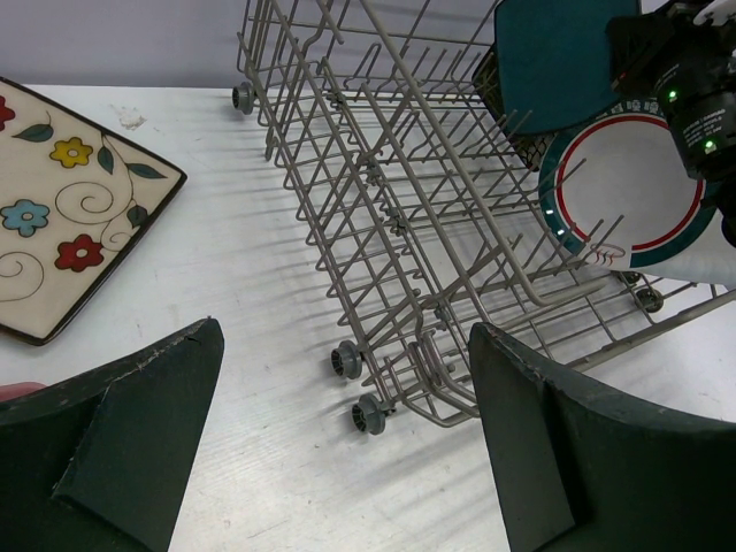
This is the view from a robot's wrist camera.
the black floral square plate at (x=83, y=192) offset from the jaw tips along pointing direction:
239 mm.
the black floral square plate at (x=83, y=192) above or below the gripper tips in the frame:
Above.
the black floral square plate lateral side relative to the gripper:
Left.
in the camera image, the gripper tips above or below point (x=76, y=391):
Above.
